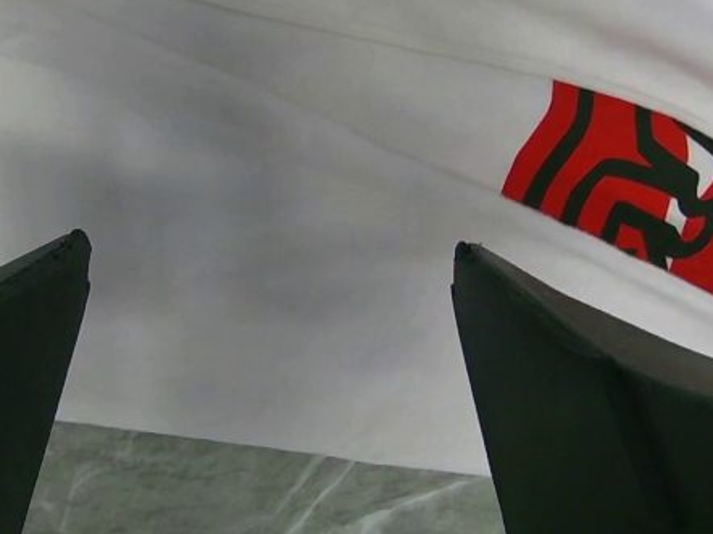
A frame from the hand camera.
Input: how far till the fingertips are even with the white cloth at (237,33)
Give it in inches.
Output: 2.3 in.
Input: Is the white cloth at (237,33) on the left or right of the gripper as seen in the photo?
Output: Left.
